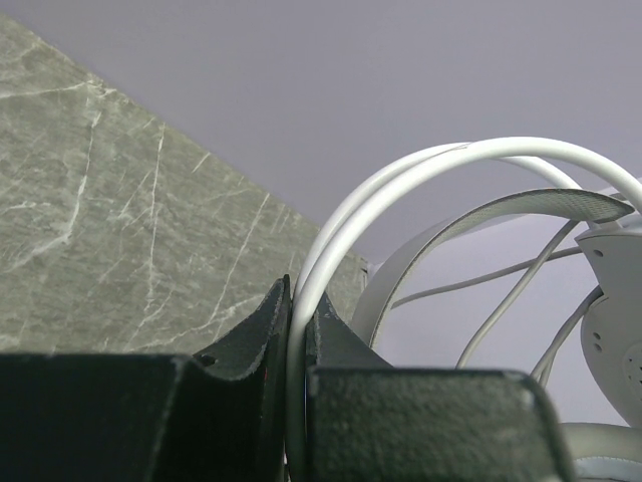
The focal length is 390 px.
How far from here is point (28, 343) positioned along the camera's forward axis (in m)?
0.42

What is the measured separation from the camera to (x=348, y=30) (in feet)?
1.71

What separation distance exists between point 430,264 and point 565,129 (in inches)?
16.50

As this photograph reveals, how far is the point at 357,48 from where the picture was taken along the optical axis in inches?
21.31

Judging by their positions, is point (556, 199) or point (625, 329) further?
point (625, 329)

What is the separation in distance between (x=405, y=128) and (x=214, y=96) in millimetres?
317

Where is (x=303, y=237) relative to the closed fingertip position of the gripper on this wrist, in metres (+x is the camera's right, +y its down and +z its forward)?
(-0.030, -0.031, 0.712)

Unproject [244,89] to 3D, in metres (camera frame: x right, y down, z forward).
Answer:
(-0.117, -0.239, 0.609)

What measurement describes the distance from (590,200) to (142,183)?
0.58 metres

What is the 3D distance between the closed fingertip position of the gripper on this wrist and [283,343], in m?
0.06

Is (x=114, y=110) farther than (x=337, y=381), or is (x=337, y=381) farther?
(x=114, y=110)

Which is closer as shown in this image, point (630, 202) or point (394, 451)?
point (394, 451)

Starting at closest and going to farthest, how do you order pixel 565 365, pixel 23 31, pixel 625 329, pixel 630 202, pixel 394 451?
pixel 394 451 → pixel 630 202 → pixel 625 329 → pixel 23 31 → pixel 565 365

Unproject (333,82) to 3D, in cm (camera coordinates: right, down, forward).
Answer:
(2.1, -24.2, 59.0)

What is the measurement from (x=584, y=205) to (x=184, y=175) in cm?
61.3

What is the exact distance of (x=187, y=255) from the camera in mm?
616

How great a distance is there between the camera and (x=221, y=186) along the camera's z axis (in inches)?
28.29

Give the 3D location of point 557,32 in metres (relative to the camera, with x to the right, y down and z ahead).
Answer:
(0.310, -0.275, 0.507)

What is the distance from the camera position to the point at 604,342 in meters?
0.19

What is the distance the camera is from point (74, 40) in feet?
1.80

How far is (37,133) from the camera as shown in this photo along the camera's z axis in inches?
19.60

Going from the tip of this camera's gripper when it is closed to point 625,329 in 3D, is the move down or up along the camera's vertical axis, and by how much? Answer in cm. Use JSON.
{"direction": "down", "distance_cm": 2.2}

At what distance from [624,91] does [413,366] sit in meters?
0.63

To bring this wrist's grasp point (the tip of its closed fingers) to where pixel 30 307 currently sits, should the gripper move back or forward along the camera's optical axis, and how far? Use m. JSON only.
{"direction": "forward", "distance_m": 0.286}

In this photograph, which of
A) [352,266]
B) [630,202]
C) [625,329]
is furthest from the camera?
[352,266]

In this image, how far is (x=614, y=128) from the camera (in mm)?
636

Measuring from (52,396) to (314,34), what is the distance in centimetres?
57.7
